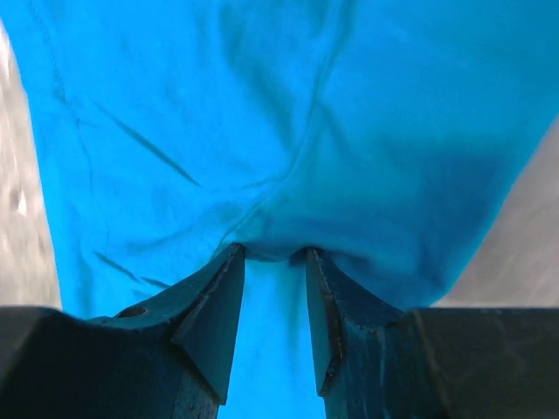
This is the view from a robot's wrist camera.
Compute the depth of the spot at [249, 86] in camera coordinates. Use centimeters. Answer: 13.5 centimeters
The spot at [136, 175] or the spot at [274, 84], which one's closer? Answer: the spot at [274, 84]
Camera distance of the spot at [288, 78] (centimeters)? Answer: 12.8 centimeters
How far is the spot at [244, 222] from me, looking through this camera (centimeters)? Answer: 15.5 centimeters
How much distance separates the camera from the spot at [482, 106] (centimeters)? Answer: 10.9 centimeters
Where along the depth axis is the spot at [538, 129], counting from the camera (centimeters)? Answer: 10.6 centimeters
